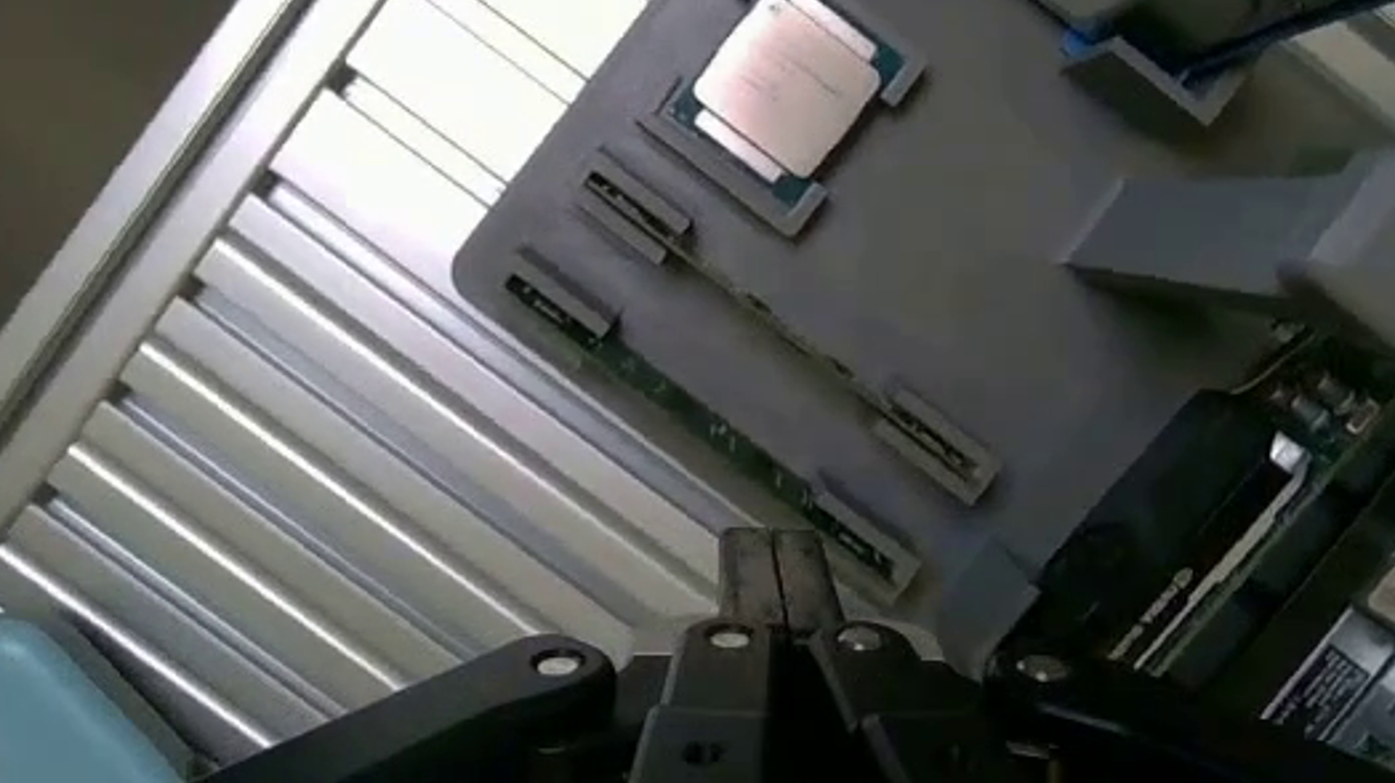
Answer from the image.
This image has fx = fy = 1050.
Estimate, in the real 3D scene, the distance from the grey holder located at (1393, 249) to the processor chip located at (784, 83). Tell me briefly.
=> That's roughly 15.9 centimeters.
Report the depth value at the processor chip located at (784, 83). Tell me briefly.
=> 29.4 centimeters or so.
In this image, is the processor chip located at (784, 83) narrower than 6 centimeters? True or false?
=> true
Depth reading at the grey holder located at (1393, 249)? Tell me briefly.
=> Roughly 17.1 centimeters from the viewpoint.
